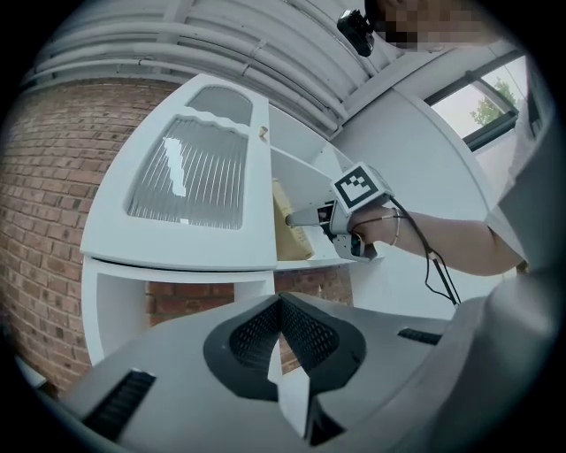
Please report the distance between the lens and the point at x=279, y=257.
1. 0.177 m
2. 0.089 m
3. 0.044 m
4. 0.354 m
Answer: 4
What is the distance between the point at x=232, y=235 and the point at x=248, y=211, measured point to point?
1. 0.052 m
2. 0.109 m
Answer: 1
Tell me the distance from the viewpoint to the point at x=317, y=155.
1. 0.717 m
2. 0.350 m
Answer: 1
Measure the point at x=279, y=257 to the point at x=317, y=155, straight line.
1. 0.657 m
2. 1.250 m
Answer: 1
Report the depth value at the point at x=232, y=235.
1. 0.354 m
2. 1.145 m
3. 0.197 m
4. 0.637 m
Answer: 3
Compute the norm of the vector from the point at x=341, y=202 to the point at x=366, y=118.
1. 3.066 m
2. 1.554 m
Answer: 2
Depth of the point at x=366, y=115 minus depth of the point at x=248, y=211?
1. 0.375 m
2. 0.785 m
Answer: 2
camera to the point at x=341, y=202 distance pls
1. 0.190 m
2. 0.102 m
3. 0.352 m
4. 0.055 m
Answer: 1
